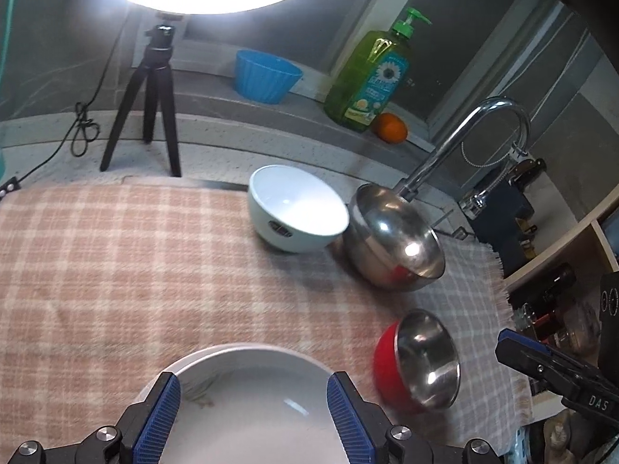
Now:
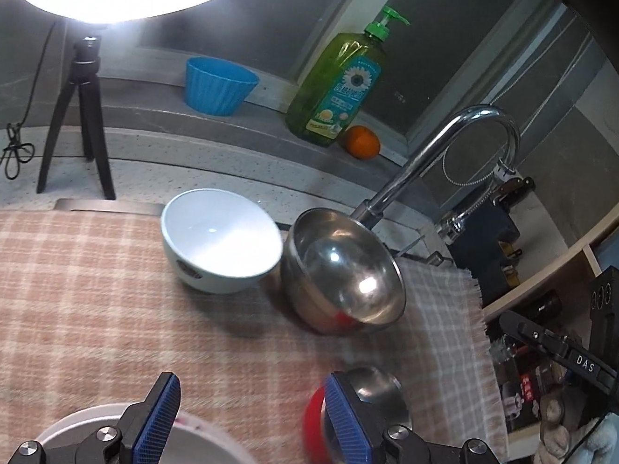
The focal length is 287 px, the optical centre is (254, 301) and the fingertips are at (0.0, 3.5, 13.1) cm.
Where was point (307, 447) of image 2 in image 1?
[377, 386]
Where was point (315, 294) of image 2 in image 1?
[379, 251]
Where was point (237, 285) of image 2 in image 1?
[319, 243]
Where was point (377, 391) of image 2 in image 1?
[430, 336]
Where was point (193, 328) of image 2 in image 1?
[277, 283]
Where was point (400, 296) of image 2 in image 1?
[440, 259]
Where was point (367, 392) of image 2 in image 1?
[421, 338]
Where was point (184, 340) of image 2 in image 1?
[272, 293]
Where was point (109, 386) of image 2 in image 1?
[210, 334]
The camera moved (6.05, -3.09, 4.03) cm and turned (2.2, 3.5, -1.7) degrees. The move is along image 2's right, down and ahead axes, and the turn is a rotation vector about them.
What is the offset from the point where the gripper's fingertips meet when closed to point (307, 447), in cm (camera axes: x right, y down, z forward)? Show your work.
Same point in image 1: (377, 386)
Lens distortion: too large to triangulate
Estimated depth ≈ 22.2 cm
Right of the camera ≈ 4.6 cm
Down from the camera ≈ 12.6 cm
From the fingertips = (right, down, depth) - fingertips = (4.6, 12.6, 22.2) - (0.0, 3.5, 13.1) = (4.6, 9.1, 9.1) cm
Between the fingers? no
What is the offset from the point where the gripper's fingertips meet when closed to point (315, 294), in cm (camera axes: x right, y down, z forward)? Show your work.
Same point in image 1: (379, 251)
Lens distortion: too large to triangulate
Estimated depth ≈ 23.6 cm
Right of the camera = (x - centre x) * depth / focal length = (315 - 254) * 23.6 / 287 = 5.0 cm
Down from the camera = (y - centre y) * depth / focal length = (294 - 301) * 23.6 / 287 = -0.6 cm
From the fingertips = (right, down, depth) - fingertips = (5.0, -0.6, 23.6) - (0.0, 3.5, 13.1) = (5.0, -4.1, 10.5) cm
Between the fingers? no
